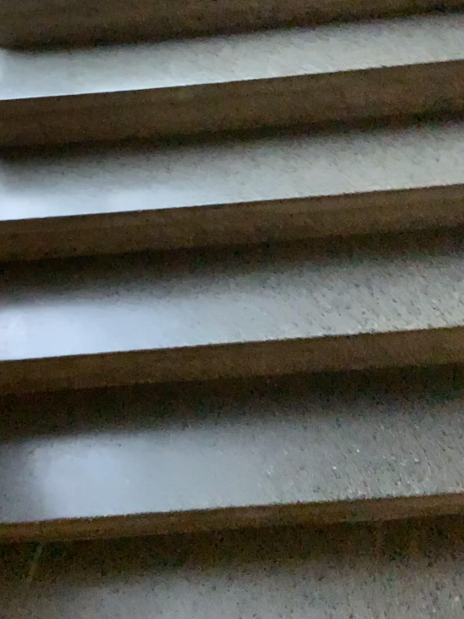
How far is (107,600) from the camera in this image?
58.4 inches

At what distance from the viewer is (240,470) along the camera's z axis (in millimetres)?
1512

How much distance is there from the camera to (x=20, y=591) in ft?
4.98

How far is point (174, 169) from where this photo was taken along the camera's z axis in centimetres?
180

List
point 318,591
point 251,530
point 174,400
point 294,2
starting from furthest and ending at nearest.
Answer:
1. point 294,2
2. point 174,400
3. point 251,530
4. point 318,591

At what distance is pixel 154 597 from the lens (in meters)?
1.48

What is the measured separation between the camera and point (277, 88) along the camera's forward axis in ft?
6.02

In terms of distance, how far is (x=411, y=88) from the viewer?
1810 mm

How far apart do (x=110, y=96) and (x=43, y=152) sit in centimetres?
26

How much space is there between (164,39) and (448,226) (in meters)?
0.96

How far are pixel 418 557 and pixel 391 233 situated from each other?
2.43 ft

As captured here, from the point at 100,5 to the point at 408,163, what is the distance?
0.98 m

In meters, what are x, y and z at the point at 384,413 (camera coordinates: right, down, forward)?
(0.33, 0.22, 1.58)

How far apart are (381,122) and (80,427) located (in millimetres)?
1080

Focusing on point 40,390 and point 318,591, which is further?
point 40,390

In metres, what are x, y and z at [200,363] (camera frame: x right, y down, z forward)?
(-0.07, 0.12, 1.64)

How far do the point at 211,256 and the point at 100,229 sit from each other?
28cm

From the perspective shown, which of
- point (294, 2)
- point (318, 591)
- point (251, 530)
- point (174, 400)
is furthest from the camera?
point (294, 2)

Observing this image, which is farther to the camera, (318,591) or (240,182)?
(240,182)

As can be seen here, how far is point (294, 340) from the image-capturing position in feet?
5.21

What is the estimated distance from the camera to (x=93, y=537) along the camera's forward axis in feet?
5.07

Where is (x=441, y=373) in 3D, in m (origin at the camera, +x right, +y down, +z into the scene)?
(0.48, 0.14, 1.65)

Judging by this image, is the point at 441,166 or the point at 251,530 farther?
the point at 441,166
